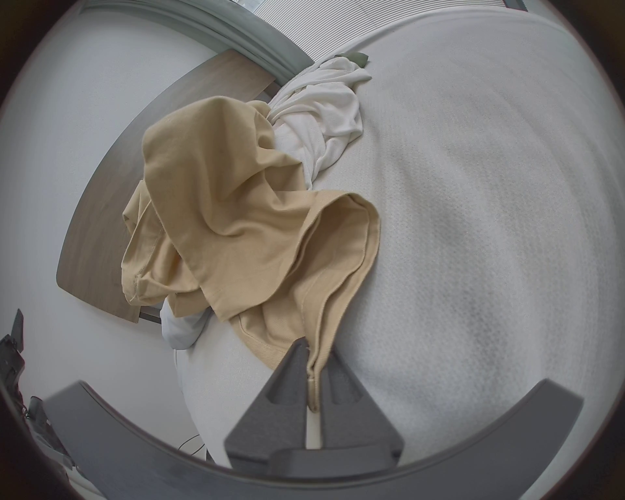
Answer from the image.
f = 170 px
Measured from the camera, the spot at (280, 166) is 10.6 cm away.
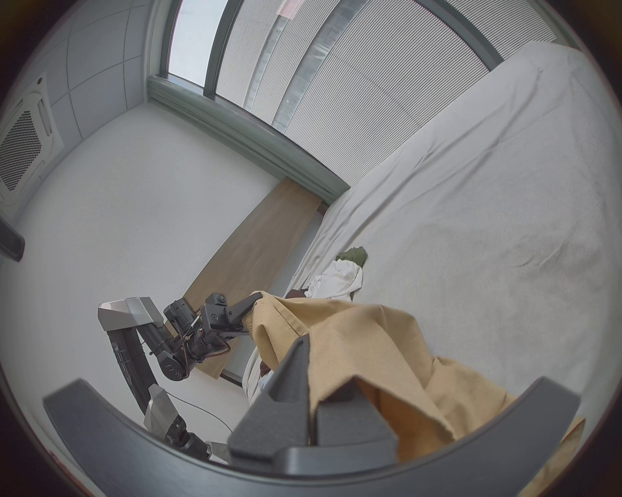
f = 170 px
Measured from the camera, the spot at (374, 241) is 50.2 cm away.
